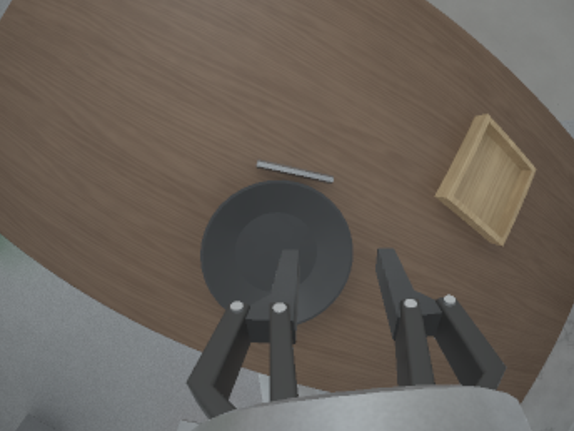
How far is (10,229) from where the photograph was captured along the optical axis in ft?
0.978

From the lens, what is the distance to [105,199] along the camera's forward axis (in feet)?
1.032

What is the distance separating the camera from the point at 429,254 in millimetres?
382

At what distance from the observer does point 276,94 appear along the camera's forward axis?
32.7cm

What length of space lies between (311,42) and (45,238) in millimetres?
385

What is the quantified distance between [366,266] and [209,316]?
0.190 meters

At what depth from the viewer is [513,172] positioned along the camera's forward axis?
0.387 meters

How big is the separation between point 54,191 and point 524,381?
837mm

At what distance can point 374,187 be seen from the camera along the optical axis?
35.8 cm

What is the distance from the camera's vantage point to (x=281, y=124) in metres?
0.332

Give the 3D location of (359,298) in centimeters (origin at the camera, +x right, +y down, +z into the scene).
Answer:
(8.6, 10.1, 37.4)

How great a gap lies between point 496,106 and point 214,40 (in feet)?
1.275

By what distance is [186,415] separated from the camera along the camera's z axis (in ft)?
4.433

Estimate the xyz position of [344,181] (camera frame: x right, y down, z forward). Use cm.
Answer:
(6.4, -3.8, 35.1)
